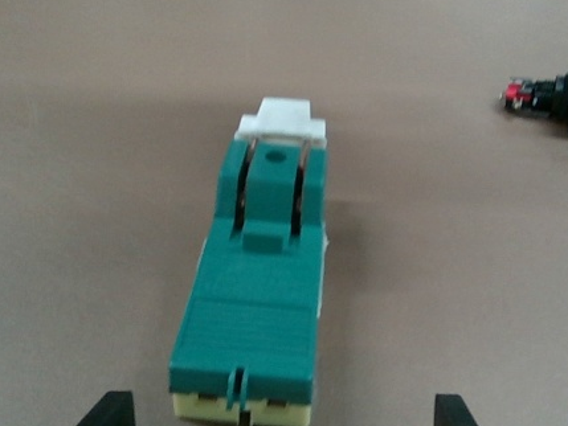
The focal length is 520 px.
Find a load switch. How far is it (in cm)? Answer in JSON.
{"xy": [260, 290], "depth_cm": 17.4}
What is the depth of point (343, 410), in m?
0.18
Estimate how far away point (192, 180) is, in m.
0.27
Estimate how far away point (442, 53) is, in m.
0.45
